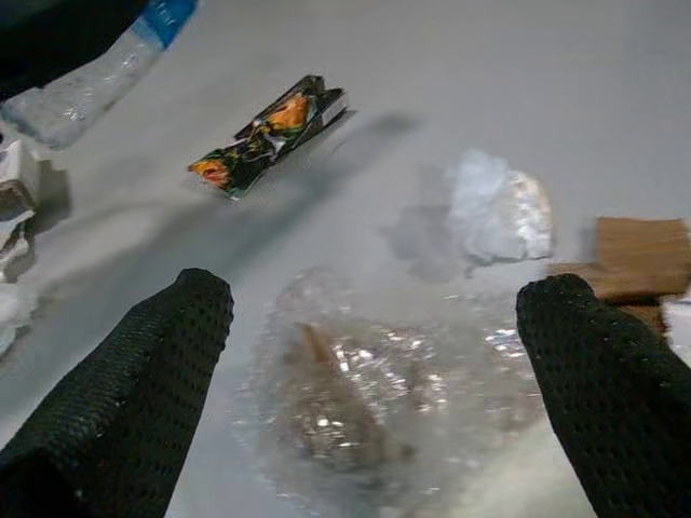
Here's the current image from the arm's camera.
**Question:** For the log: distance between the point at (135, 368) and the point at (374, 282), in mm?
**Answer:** 162 millimeters

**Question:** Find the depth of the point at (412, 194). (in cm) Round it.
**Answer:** 27 centimeters

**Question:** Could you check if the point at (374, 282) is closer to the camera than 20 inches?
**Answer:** yes

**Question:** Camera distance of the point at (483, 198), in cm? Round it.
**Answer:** 21 centimeters

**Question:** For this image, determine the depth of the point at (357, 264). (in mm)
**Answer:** 230 millimeters

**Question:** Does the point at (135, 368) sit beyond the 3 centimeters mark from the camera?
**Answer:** yes

